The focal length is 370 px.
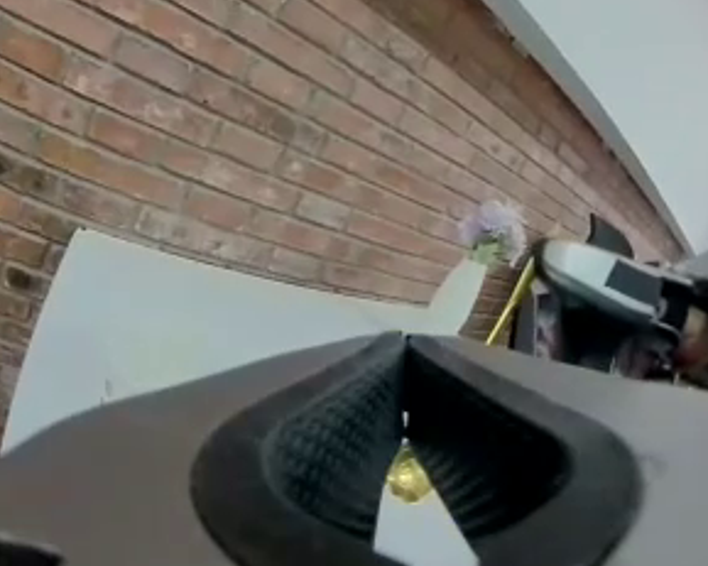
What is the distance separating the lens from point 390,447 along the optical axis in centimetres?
12.0

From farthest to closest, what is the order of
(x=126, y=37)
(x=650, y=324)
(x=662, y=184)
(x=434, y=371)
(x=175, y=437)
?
1. (x=662, y=184)
2. (x=126, y=37)
3. (x=650, y=324)
4. (x=434, y=371)
5. (x=175, y=437)

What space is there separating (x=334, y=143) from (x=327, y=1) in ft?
0.84

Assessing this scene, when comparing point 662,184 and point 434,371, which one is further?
point 662,184

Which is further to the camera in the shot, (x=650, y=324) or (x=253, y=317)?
(x=253, y=317)

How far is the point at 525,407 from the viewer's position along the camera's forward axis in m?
0.08

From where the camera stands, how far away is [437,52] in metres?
0.62

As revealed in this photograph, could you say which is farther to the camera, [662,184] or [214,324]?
[662,184]

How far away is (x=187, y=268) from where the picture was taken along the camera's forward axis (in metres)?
0.63

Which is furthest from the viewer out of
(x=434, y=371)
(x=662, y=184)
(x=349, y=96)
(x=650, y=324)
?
(x=662, y=184)

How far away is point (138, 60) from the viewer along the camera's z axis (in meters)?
0.44

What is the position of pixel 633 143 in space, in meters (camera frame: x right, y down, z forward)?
(0.866, -0.377, 0.894)

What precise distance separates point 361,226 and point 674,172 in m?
1.43

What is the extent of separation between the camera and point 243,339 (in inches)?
22.02

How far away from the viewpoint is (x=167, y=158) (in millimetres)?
541

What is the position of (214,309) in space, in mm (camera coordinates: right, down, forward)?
(-212, 47, 580)

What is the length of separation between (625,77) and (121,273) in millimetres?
1207

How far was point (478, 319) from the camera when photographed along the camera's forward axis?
1.16 meters

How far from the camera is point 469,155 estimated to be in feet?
2.63

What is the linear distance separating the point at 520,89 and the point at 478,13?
239mm

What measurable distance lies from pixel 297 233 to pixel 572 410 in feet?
2.22

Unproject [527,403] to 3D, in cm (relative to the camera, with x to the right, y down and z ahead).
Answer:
(3.6, 2.7, 7.7)

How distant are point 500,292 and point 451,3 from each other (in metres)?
0.86
